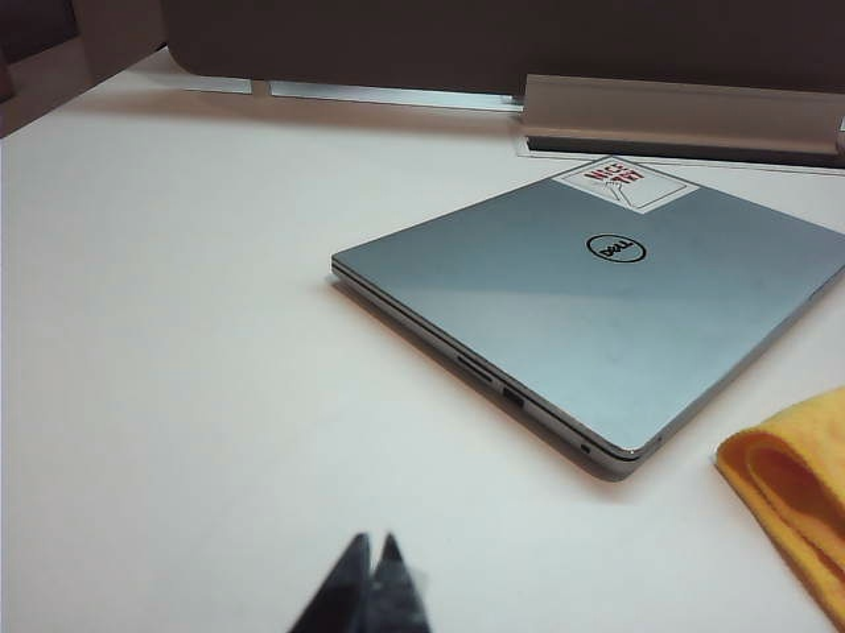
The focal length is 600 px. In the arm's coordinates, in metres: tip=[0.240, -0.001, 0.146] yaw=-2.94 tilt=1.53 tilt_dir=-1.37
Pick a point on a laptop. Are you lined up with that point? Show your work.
Laptop: at (606, 318)
Spot straight below the gripper: below the picture
Error right in the picture: about 0.111 m
Error up in the picture: about 0.232 m
Picture right, in the arm's axes = (cos(yaw), sin(yaw)) = (cos(-2.94), sin(-2.94)) = (-0.980, -0.200)
Picture up, in the arm's axes = (-sin(yaw), cos(yaw)) = (0.200, -0.980)
Move = error right * picture right + error up * picture up = 0.111 * (-0.980, -0.200) + 0.232 * (0.200, -0.980) = (-0.062, -0.250) m
New position = tip + move = (0.240, -0.001) + (-0.062, -0.250) = (0.178, -0.251) m
Length of the move = sqrt((-0.062)^2 + (-0.250)^2) = 0.258 m
Lined up (within 0.02 m)? 0.258 >= 0.02, so no
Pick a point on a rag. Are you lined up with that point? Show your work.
Rag: at (794, 483)
Spot straight below the gripper: below the picture
Error right in the picture: about 0.170 m
Error up in the picture: about 0.126 m
Picture right, in the arm's axes = (cos(yaw), sin(yaw)) = (cos(-2.94), sin(-2.94)) = (-0.980, -0.200)
Picture up, in the arm's axes = (-sin(yaw), cos(yaw)) = (0.200, -0.980)
Move = error right * picture right + error up * picture up = 0.170 * (-0.980, -0.200) + 0.126 * (0.200, -0.980) = (-0.141, -0.157) m
New position = tip + move = (0.240, -0.001) + (-0.141, -0.157) = (0.099, -0.158) m
Length of the move = sqrt((-0.141)^2 + (-0.157)^2) = 0.211 m
Lined up (within 0.02 m)? 0.211 >= 0.02, so no
